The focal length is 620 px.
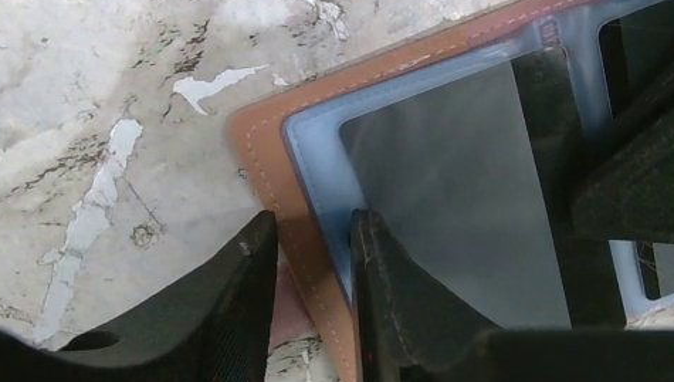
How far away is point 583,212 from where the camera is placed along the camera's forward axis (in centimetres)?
14.5

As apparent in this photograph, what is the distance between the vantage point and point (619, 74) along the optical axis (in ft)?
0.489

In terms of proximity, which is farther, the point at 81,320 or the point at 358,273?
the point at 81,320

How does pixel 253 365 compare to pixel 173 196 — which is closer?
pixel 253 365

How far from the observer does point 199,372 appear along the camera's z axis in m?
0.062

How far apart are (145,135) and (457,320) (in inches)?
3.45

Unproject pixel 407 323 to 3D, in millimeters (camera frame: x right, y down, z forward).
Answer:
(9, 17, 81)

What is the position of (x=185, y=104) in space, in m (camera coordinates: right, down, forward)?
(-0.034, -0.020, 0.138)

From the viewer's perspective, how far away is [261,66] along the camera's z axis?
137 mm

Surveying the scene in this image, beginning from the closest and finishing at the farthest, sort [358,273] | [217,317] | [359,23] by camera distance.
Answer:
1. [217,317]
2. [358,273]
3. [359,23]

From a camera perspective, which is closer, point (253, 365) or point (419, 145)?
point (253, 365)

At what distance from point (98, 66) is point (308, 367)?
9.8cm

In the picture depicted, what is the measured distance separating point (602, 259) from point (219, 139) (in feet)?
0.362

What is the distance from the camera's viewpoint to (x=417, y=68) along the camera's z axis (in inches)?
5.60

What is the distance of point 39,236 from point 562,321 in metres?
0.141

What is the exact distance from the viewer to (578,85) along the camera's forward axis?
14.9 centimetres

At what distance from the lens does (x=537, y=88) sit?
14.8 centimetres

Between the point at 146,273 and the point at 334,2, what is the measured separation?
80 mm

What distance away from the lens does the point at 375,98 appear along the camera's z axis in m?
0.143

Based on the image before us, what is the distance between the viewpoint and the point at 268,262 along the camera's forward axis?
12.7 cm

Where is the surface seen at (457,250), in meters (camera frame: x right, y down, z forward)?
(0.032, 0.015, 0.163)

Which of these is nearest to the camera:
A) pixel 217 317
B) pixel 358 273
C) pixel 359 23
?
pixel 217 317
